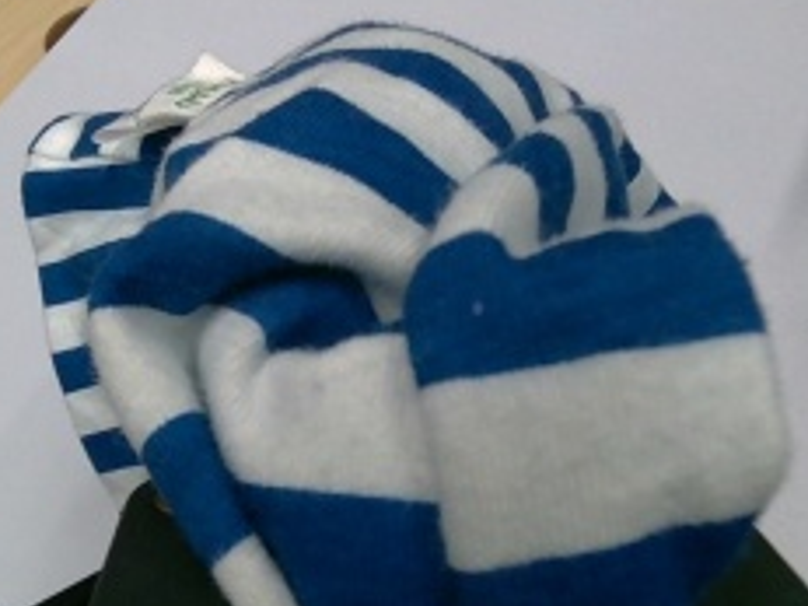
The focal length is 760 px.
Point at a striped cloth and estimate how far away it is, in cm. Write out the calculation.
Location: (397, 436)
Endpoints: (169, 501), (758, 312)
Span in pixels = √((758 - 169)² + (501 - 312)²) = 619 px
Actual span ≈ 5.0 cm
Depth = focal length · actual span / span in pixels = 760 · 5.0 / 619 = 6.1 cm
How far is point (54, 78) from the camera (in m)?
0.376
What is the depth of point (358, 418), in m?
0.062
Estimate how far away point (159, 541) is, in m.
0.077
